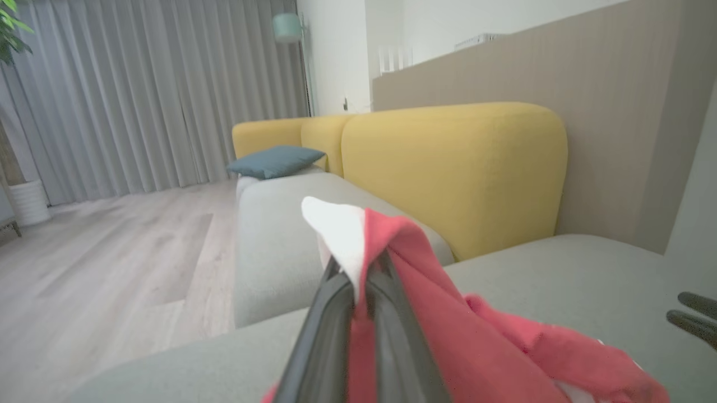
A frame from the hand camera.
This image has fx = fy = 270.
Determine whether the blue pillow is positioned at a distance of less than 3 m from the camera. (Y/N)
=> Y
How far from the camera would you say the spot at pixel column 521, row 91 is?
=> Approx. 0.87 m
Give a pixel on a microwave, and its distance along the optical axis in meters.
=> I can't answer that: there isn't a microwave in the photo.
